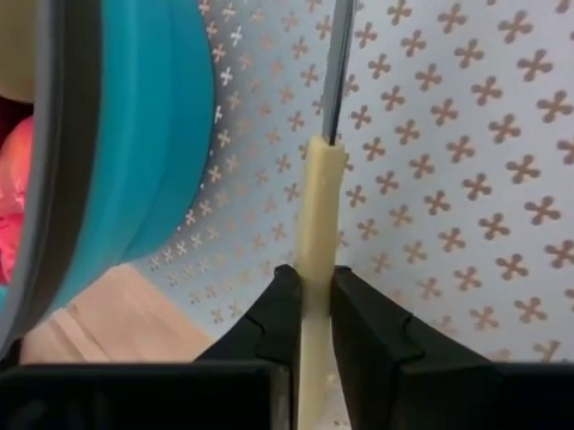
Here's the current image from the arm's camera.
Q: what's the real distance point column 396, row 80 to point column 169, row 38
A: 73 millimetres
Q: What's the distance from my viewpoint to point column 169, row 38?
A: 124 millimetres
Q: What's the depth of point column 396, row 80 in this frame?
A: 116 millimetres
Q: how far away is point column 569, row 268 from the camera in this shot
A: 95 millimetres
